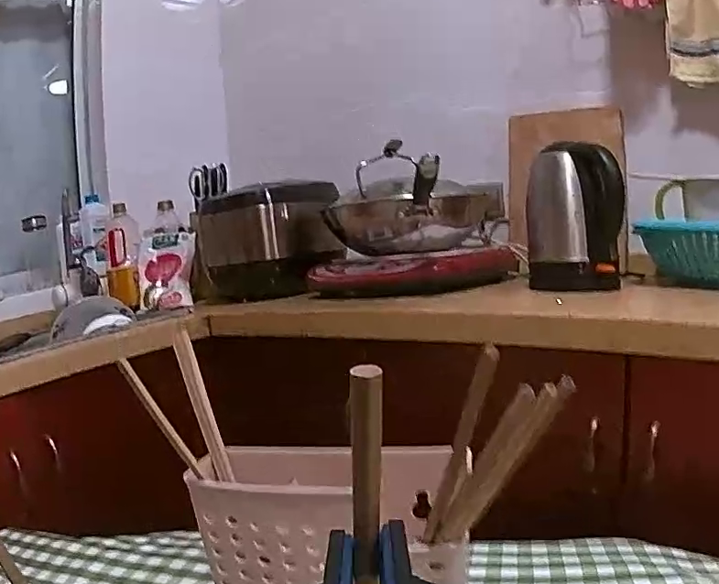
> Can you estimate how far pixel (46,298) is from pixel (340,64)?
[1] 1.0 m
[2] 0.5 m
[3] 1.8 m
[1]
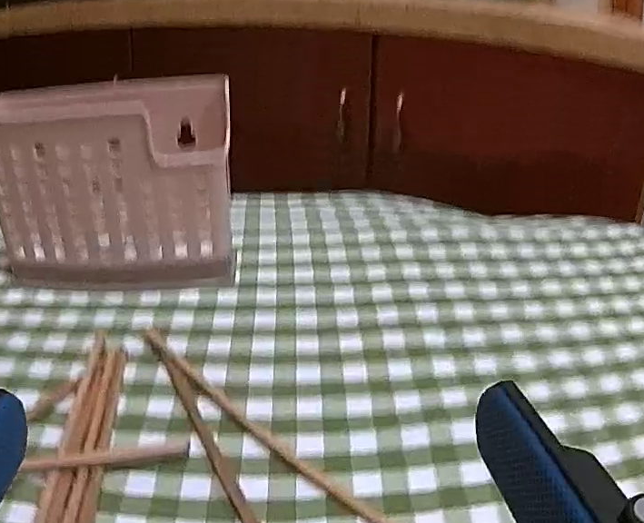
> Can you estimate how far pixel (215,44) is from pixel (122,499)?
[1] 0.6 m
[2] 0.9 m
[1]
